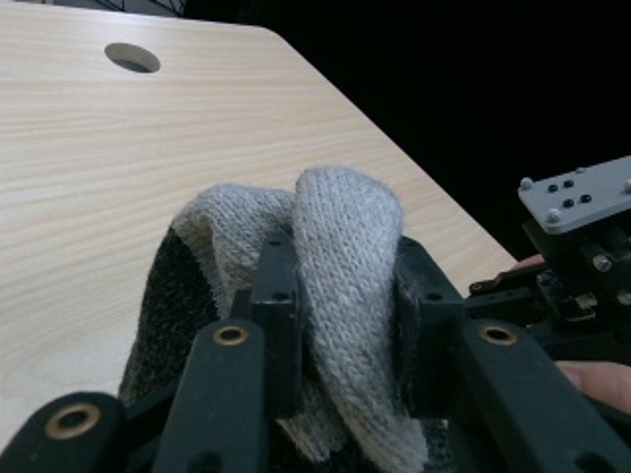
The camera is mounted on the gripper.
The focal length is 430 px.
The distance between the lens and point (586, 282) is 20.3 centimetres.
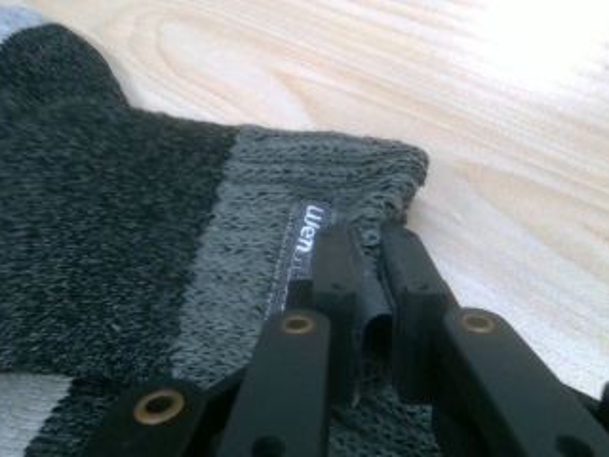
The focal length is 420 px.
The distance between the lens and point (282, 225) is 12.0 centimetres.
